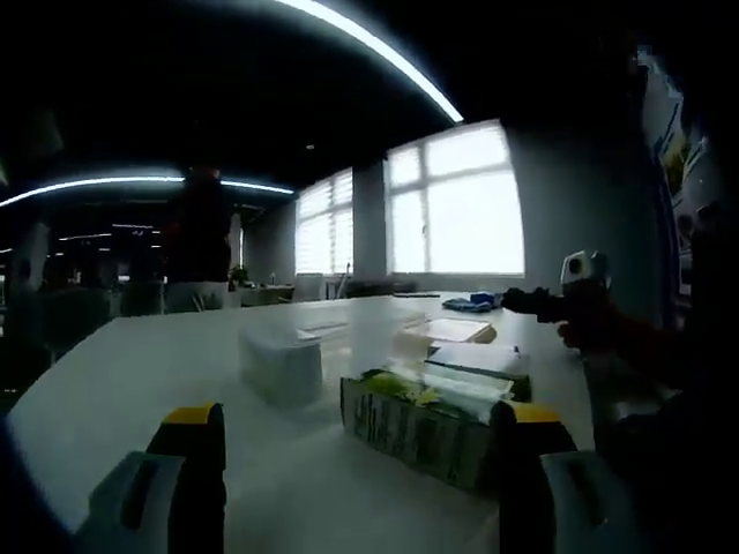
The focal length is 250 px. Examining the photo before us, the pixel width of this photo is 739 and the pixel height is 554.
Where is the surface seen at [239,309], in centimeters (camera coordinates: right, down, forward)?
(-54.6, 7.5, 95.6)

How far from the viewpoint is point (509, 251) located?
191.5cm

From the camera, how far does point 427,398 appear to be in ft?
0.471

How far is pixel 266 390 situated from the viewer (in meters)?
0.235

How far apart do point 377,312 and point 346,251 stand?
2.651 metres

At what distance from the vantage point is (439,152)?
7.564 feet

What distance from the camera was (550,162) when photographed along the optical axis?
1495 millimetres

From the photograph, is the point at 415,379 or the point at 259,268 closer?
the point at 415,379

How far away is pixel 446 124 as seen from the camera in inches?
85.95

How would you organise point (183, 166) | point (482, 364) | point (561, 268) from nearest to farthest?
point (482, 364)
point (561, 268)
point (183, 166)

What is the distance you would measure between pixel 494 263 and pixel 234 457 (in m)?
2.332

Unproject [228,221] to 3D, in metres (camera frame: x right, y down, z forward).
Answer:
(-0.837, -0.435, 1.270)

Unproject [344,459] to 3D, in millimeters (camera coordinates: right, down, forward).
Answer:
(-16, 124, 149)

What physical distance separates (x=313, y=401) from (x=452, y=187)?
8.354ft

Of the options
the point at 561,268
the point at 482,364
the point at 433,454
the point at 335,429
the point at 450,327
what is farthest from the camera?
the point at 561,268

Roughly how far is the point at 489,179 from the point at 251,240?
5325mm

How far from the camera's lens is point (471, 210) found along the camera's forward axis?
7.035ft

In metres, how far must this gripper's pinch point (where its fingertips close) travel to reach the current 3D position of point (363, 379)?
0.058

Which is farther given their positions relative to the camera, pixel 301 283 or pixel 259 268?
pixel 259 268

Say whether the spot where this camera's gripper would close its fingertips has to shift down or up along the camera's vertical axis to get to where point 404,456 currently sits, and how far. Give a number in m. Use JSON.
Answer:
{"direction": "down", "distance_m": 0.065}

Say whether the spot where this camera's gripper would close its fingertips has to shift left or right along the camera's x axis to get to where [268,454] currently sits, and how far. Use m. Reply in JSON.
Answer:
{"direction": "left", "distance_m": 0.072}

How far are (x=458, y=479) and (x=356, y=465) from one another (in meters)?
0.073

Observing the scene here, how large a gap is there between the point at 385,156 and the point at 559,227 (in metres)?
2.278

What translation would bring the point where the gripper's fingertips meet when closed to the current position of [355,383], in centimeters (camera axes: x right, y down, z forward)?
(-0.5, 1.8, 5.0)

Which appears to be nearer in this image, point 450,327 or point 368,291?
point 450,327

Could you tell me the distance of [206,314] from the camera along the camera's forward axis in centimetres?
79.7

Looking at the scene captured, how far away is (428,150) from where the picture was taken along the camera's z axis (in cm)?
239.4
